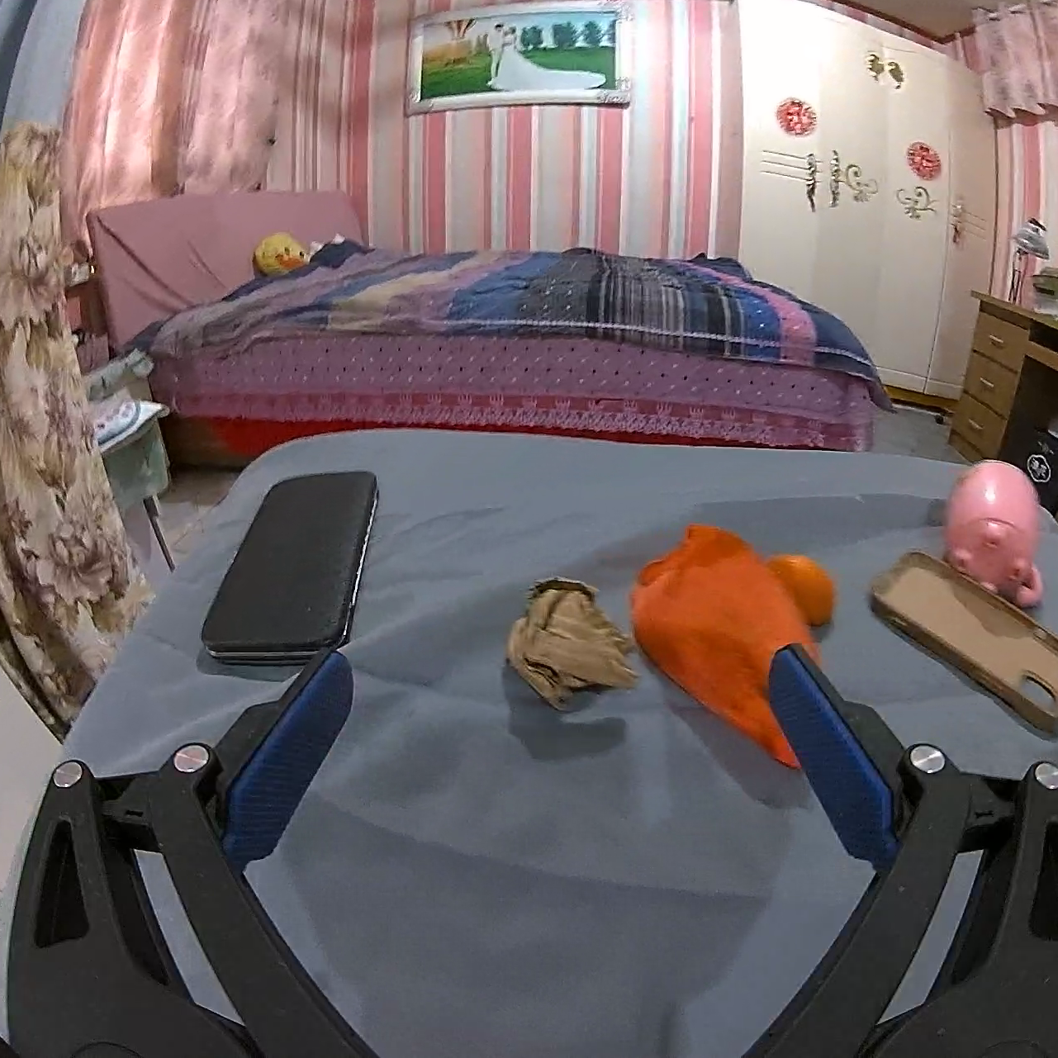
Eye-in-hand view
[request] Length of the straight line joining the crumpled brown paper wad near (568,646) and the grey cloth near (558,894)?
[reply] 9.4 cm
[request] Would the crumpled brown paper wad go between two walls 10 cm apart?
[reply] yes
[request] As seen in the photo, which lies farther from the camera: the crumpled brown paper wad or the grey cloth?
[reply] the crumpled brown paper wad
